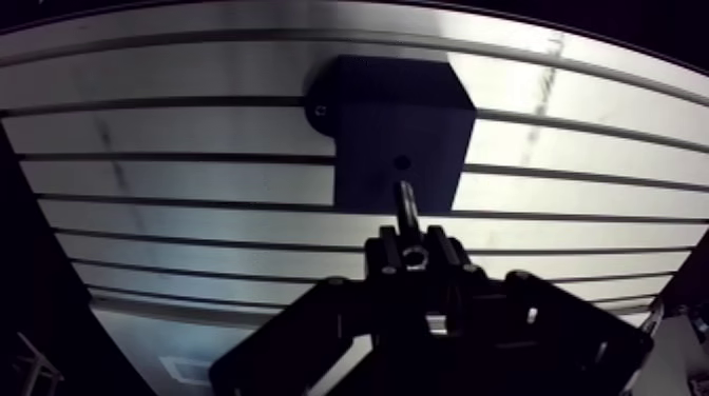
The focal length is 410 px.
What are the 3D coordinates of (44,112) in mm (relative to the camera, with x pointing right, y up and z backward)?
(-255, 78, -277)

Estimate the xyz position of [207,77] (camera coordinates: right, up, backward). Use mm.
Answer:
(-92, 88, -264)

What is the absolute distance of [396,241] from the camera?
0.160 m

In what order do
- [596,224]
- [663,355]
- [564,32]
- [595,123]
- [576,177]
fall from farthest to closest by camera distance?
[663,355] > [596,224] > [576,177] > [595,123] > [564,32]

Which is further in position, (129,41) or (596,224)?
(596,224)

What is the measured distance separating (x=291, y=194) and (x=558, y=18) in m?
0.250

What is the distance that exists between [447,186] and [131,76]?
23.4 centimetres

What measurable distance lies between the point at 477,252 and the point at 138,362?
20.38 inches

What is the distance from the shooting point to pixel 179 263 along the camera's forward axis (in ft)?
1.303

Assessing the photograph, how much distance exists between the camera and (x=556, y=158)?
0.303 meters

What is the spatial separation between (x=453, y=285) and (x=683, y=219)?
42.9 cm

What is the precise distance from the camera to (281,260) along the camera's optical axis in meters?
0.389

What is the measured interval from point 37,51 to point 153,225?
0.197 meters

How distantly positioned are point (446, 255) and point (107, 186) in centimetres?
31.3

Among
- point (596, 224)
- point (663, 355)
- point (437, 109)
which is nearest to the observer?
point (437, 109)

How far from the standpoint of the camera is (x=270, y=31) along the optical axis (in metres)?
0.247

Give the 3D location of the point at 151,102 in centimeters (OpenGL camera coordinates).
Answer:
(-14.3, 7.6, -27.9)

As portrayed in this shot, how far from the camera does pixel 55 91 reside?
0.262 metres

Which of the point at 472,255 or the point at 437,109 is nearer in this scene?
the point at 437,109

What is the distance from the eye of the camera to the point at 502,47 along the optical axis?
0.251 meters

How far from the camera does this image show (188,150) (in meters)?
0.304

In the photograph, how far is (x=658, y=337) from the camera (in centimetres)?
211.6

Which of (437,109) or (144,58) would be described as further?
(144,58)
